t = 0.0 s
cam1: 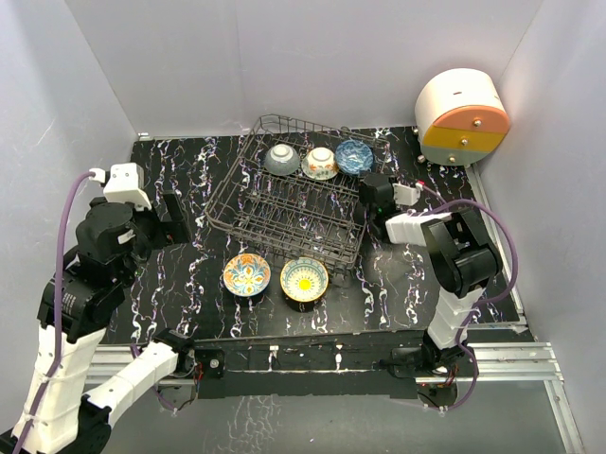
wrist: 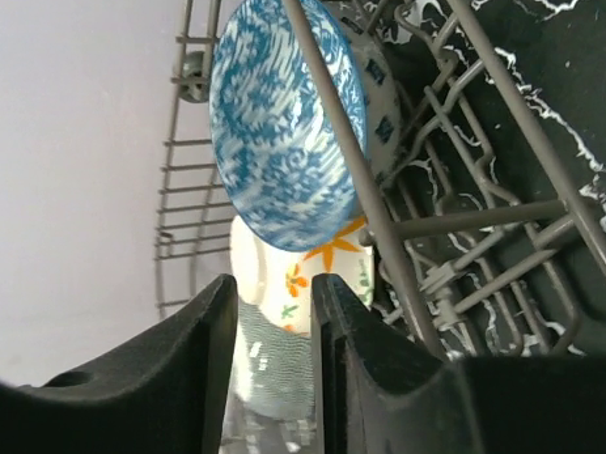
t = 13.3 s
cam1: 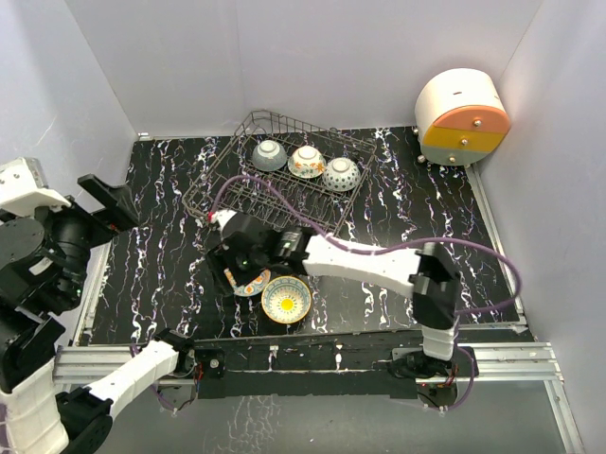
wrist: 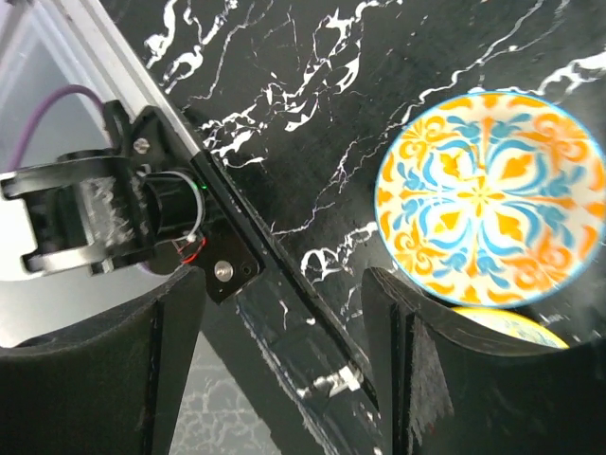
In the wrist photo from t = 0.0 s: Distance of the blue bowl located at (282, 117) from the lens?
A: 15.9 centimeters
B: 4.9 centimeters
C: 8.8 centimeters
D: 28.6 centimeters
D
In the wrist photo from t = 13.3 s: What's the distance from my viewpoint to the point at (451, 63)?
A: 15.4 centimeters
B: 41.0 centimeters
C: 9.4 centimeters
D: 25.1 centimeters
D
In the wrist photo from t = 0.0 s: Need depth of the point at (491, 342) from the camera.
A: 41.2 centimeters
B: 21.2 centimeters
B
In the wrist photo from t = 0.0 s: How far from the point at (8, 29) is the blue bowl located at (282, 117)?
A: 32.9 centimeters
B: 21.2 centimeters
B
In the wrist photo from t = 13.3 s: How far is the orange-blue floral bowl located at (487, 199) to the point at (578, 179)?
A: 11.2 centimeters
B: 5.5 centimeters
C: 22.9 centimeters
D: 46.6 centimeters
B
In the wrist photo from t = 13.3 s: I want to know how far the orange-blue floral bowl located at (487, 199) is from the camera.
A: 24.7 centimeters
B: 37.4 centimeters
A
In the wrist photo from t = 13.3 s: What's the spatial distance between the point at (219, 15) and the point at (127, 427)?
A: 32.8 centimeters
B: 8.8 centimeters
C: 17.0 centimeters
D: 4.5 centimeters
A
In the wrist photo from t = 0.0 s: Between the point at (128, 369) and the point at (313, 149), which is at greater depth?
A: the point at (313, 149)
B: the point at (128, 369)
A
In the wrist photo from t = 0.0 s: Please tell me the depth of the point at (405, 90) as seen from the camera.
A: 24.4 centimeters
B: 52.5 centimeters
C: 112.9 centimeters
A
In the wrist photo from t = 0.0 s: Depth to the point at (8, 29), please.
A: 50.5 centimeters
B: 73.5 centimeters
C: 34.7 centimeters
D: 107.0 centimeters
C
